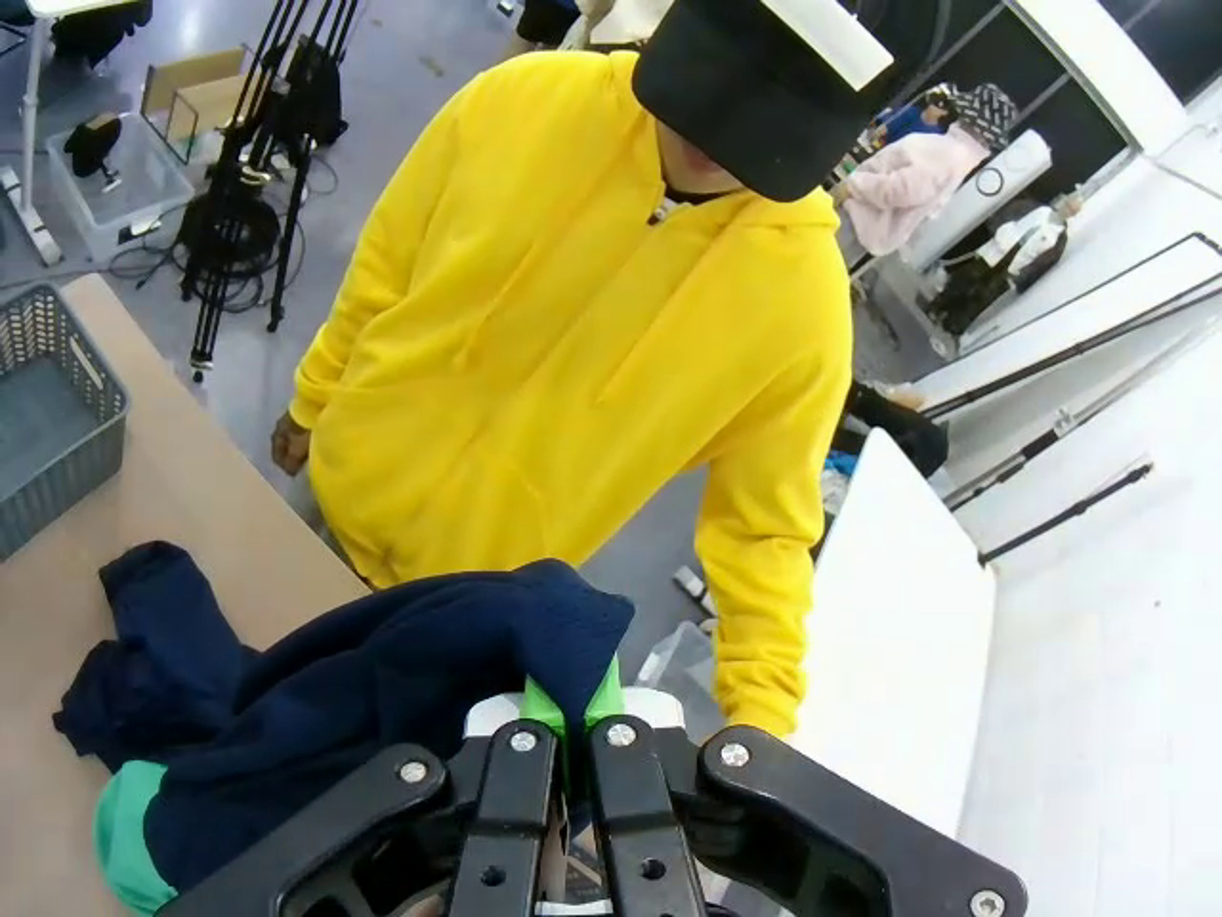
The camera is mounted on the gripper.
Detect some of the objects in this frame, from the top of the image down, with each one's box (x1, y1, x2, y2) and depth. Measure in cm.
cardboard box: [141, 48, 246, 164]; 166.5 cm
yellow hoodie: [290, 53, 852, 736]; 69.4 cm
clear plastic bin: [48, 113, 195, 266]; 182.6 cm
pink jacket: [842, 126, 989, 256]; 222.9 cm
gray plastic basket: [0, 285, 128, 560]; 63.7 cm
white table: [790, 430, 995, 837]; 136.9 cm
clear plastic bin: [636, 623, 726, 743]; 205.2 cm

